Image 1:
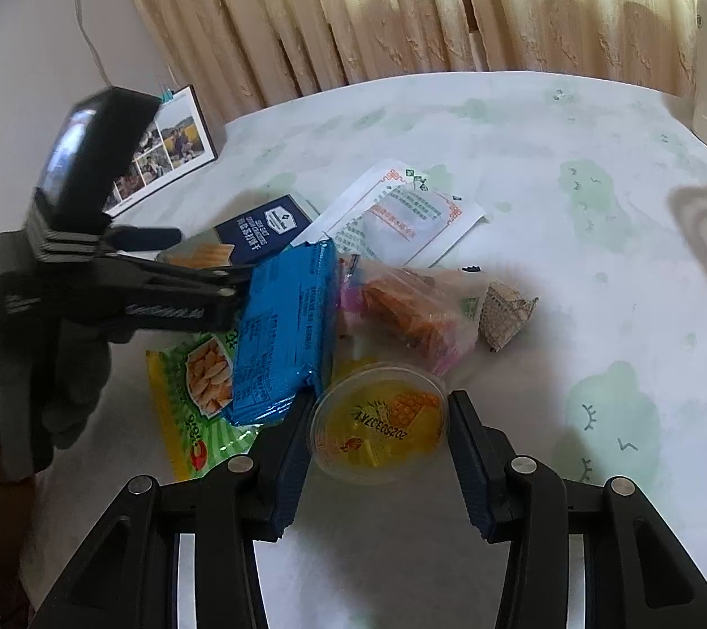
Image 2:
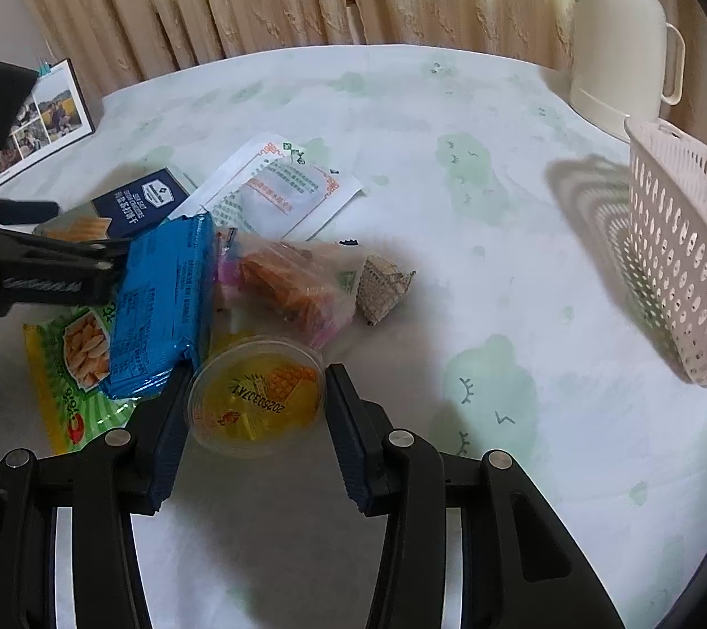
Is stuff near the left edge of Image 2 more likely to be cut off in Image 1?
no

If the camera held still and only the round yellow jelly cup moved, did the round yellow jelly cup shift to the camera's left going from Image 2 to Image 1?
no

